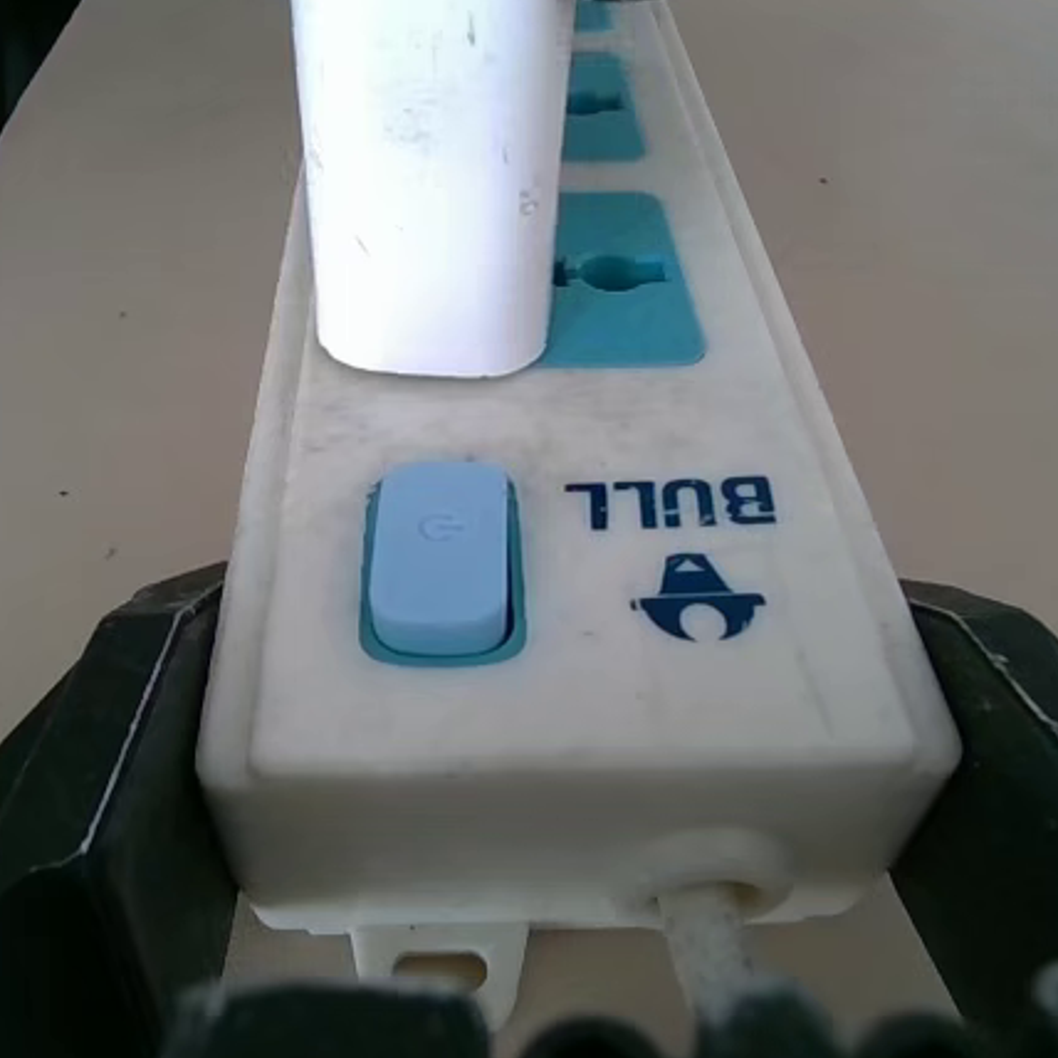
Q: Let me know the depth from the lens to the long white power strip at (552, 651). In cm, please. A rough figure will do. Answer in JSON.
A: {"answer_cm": 8}
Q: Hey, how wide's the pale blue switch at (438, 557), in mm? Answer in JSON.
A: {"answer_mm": 12}
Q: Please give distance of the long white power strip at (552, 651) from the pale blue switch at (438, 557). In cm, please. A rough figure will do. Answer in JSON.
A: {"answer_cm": 1}
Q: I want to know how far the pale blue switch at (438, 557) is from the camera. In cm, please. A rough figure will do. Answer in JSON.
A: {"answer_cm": 8}
